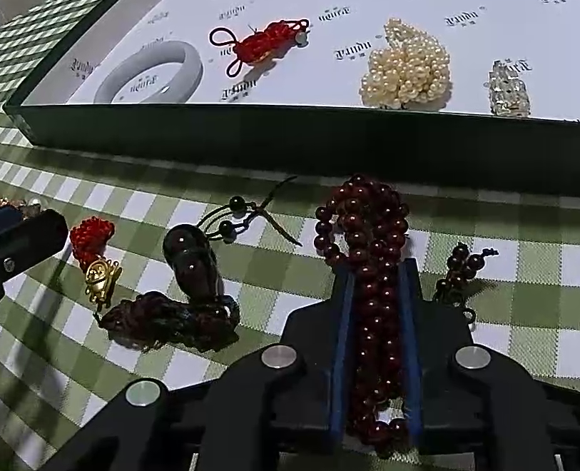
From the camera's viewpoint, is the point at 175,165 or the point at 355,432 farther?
the point at 175,165

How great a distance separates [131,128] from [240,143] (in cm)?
5.5

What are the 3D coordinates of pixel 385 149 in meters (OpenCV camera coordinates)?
(0.030, -0.027, 0.136)

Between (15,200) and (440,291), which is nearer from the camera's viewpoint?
(440,291)

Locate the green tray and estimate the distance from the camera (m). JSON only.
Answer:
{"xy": [304, 147], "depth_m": 0.150}

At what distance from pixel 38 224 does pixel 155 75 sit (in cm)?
12.1

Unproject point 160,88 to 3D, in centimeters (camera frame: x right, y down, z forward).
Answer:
(-7.6, -7.9, 23.2)

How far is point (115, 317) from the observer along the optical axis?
147 mm

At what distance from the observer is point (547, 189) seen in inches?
4.95

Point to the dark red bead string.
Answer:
(369,274)

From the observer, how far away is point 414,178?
14.5 cm

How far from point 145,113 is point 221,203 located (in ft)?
0.15

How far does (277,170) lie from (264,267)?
42mm

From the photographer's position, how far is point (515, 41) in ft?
0.56

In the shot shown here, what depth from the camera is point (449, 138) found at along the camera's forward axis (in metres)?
0.12

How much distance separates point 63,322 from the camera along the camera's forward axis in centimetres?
16.4

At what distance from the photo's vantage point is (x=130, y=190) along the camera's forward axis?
193 mm

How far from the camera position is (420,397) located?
69 millimetres

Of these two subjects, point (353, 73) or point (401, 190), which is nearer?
point (401, 190)
